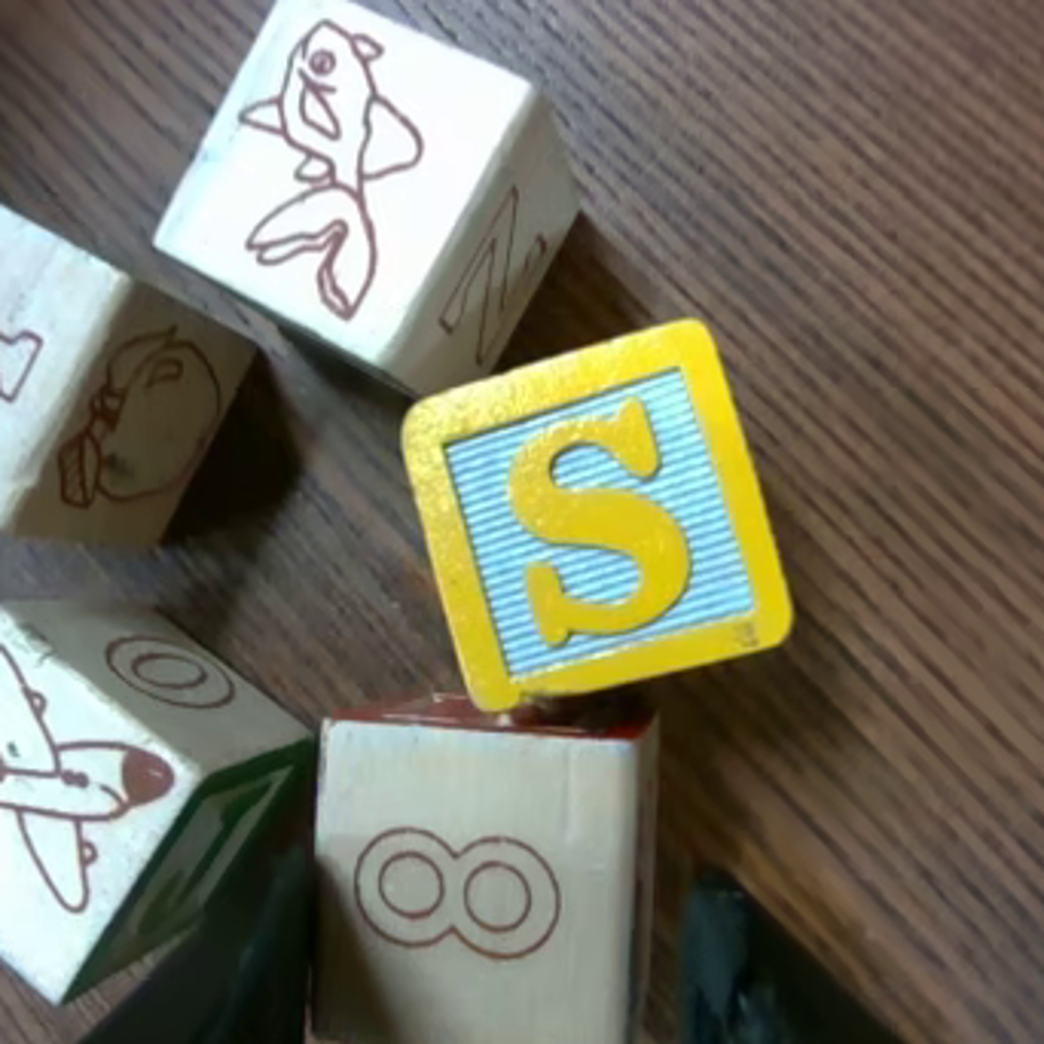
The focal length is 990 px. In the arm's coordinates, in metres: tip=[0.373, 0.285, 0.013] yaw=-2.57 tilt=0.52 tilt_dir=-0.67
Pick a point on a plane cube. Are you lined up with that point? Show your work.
Plane cube: pixel (62, 792)
Where the gripper would land: (492, 909)
Offset right in the image ~ -0.043 m
Offset up in the image ~ 0.011 m
Image right, in the arm's axes = (cos(yaw), sin(yaw)) = (cos(-2.57), sin(-2.57)) = (-0.841, -0.541)
Image up, in the arm's axes = (-sin(yaw), cos(yaw)) = (0.541, -0.841)
Move = offset right * image right + offset up * image up = -0.043 * (-0.841, -0.541) + 0.011 * (0.541, -0.841) = (0.042, 0.014) m
New position = tip + move = (0.373, 0.285) + (0.042, 0.014) = (0.415, 0.299) m
Distance to move = sqrt(0.042**2 + 0.014**2) = 0.044 m
Lined up (within 0.02 m)? 0.044 >= 0.02, so no
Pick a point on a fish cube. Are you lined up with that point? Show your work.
Fish cube: pixel (355, 178)
Where the gripper would land: (492, 909)
Offset right in the image ~ -0.013 m
Offset up in the image ~ 0.071 m
Image right, in the arm's axes = (cos(yaw), sin(yaw)) = (cos(-2.57), sin(-2.57)) = (-0.841, -0.541)
Image up, in the arm's axes = (-sin(yaw), cos(yaw)) = (0.541, -0.841)
Move = offset right * image right + offset up * image up = -0.013 * (-0.841, -0.541) + 0.071 * (0.541, -0.841) = (0.049, -0.053) m
New position = tip + move = (0.373, 0.285) + (0.049, -0.053) = (0.422, 0.232) m
Distance to move = sqrt(0.049**2 + (-0.053)**2) = 0.072 m
Lined up (within 0.02 m)? 0.072 >= 0.02, so no
